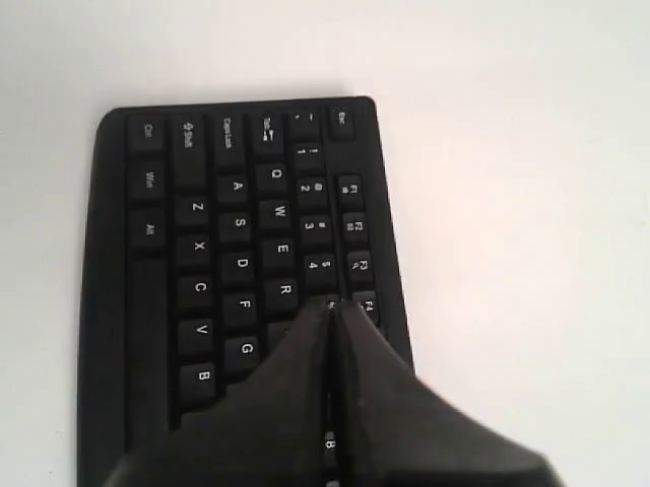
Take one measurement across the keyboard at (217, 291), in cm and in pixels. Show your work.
Physical size ≈ 14.3 cm
Edge pixels: (81, 298), (399, 283)
Apparent size = √((399 − 81)² + (298 − 283)²) = 318 px
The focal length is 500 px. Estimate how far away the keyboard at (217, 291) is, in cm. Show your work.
Distance = focal length × physical size / apparent size = 500 × 14.3 / 318 = 22.5 cm
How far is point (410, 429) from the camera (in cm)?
6.3
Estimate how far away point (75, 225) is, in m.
0.240
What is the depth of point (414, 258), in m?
0.255
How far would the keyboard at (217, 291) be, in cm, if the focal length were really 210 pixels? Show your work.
Distance = focal length × physical size / apparent size = 210 × 14.3 / 318 = 9.4 cm
